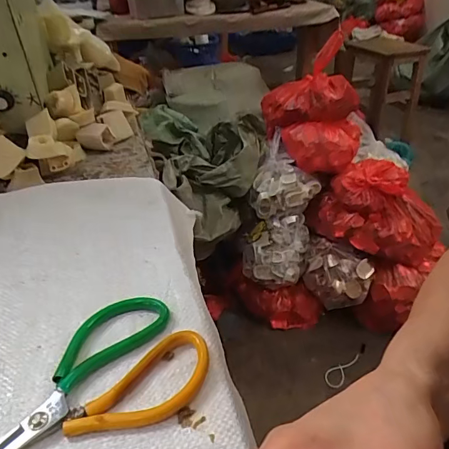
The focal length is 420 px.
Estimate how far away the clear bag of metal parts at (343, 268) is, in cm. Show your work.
Endpoints: (305, 268), (369, 287)
True size ≈ 19.0 cm
Size in pixels = √((369 - 305)² + (287 - 268)²) = 67 px
Distance from the camera = focal length · true size / size in pixels = 420 · 19.0 / 67 = 119.1 cm
